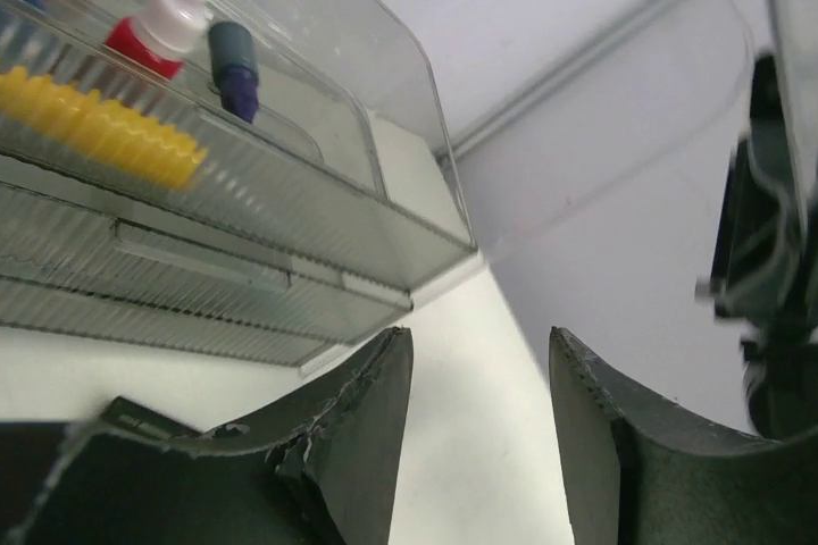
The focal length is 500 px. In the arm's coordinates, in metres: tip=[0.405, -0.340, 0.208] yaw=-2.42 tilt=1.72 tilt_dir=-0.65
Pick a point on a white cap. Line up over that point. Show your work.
White cap: at (170, 23)
Where the gripper would land: (143, 524)
Error right in the picture ≈ -0.122 m (measured parallel to the ground, though from here the point appears right of the landing spot)
Error up in the picture ≈ 0.067 m
Picture right, in the arm's axes = (cos(yaw), sin(yaw)) = (cos(-2.42), sin(-2.42)) = (-0.751, -0.661)
Picture up, in the arm's axes = (-sin(yaw), cos(yaw)) = (0.661, -0.751)
Move = error right × picture right + error up × picture up = -0.122 × (-0.751, -0.661) + 0.067 × (0.661, -0.751) = (0.136, 0.030) m
Target = tip + move = (0.405, -0.340) + (0.136, 0.030) = (0.541, -0.310) m
Distance to move = √(0.136² + 0.030²) = 0.139 m
Already lined up (within 0.02 m)? 0.139 ≥ 0.02, so no
